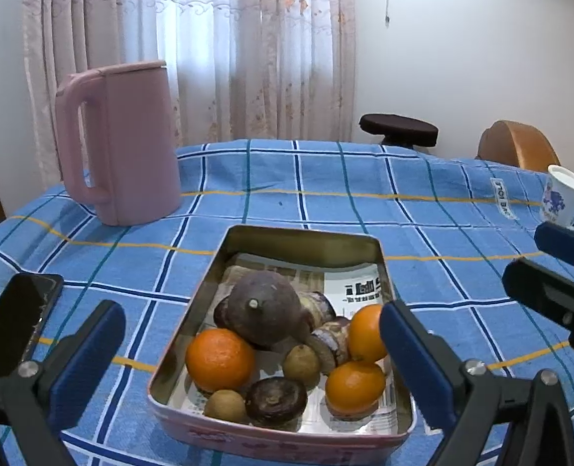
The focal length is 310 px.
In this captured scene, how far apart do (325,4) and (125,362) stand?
2314 mm

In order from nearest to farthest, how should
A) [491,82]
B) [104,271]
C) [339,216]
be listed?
1. [104,271]
2. [339,216]
3. [491,82]

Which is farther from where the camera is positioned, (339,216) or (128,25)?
(128,25)

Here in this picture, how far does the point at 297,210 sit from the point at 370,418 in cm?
30.3

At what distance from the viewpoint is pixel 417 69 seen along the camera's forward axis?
2.148 metres

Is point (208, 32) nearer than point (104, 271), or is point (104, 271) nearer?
point (104, 271)

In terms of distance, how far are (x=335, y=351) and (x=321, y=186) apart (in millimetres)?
321

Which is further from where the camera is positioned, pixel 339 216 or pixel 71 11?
pixel 71 11

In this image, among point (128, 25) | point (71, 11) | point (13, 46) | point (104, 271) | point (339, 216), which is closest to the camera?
point (104, 271)

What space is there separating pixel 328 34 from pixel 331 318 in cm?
219.8

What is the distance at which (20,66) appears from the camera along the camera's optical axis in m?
0.496

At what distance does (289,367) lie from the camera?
19.5 centimetres

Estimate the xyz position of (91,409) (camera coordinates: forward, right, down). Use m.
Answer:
(0.157, -0.132, 0.128)

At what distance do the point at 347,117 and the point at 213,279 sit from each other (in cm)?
246.5

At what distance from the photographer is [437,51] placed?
6.535ft

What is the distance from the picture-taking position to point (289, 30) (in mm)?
1498

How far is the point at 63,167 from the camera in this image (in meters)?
0.274

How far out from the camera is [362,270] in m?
0.304

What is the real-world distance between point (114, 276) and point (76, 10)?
2.885 feet

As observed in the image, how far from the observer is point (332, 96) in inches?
83.34

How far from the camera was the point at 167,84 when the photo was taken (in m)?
0.349

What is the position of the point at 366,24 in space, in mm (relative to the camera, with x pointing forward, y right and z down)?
(2125, 736, -1748)

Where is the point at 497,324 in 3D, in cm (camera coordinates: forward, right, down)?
(24.5, 21.4, 9.3)
